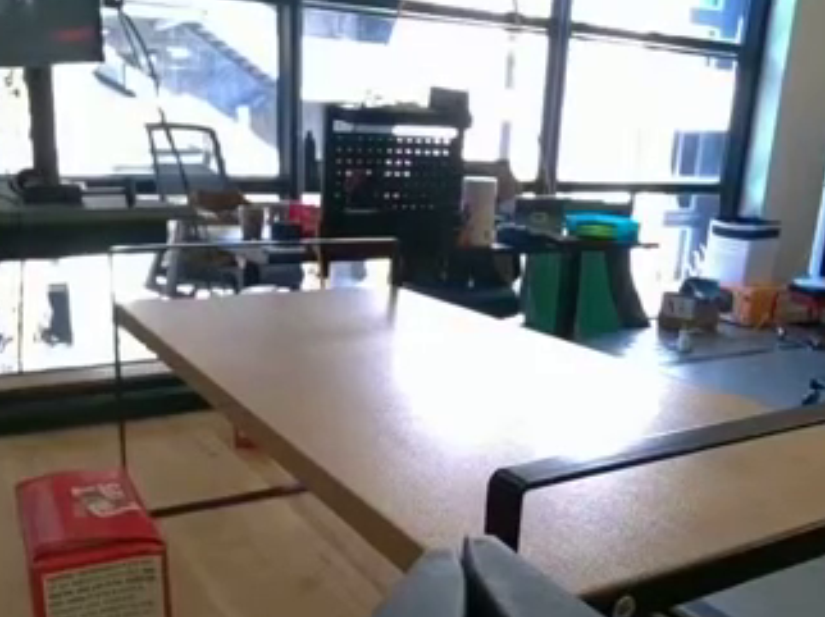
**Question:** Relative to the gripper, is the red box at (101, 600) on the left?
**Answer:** yes

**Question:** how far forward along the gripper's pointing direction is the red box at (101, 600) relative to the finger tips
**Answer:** Looks like 13.7 centimetres.

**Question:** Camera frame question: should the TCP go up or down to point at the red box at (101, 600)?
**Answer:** Camera frame says down.

